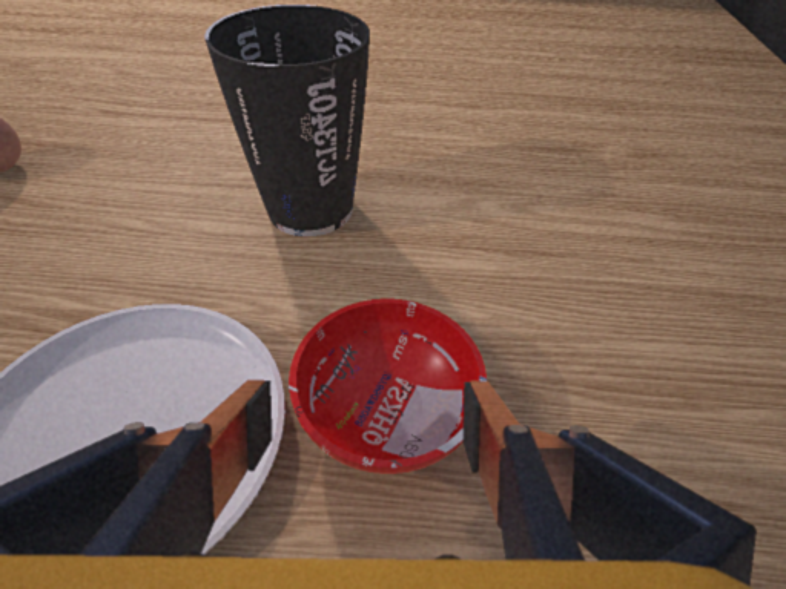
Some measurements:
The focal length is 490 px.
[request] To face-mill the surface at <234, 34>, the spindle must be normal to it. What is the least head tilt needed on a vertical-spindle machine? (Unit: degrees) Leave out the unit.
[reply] 86
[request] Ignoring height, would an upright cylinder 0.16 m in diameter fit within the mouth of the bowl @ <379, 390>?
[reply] no
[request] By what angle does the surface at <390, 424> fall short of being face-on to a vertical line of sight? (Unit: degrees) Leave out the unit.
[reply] 0
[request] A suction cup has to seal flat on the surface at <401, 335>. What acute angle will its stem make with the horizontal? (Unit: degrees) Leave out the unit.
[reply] 42
